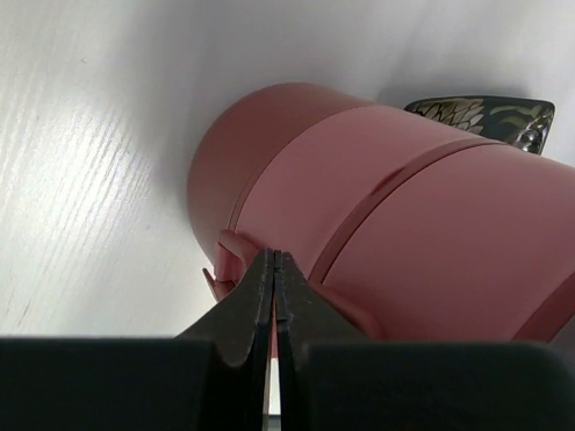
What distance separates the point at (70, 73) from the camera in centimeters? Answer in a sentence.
The point at (70, 73) lies at roughly 23.8 cm from the camera.
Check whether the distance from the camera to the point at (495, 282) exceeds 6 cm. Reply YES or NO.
YES.
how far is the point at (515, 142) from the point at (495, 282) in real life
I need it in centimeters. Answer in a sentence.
As the crow flies, the point at (495, 282) to the point at (515, 142) is 33.6 cm.
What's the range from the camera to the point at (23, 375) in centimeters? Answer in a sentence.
The camera sees the point at (23, 375) at a depth of 3.2 cm.
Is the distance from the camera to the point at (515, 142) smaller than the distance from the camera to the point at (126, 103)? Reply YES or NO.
NO.
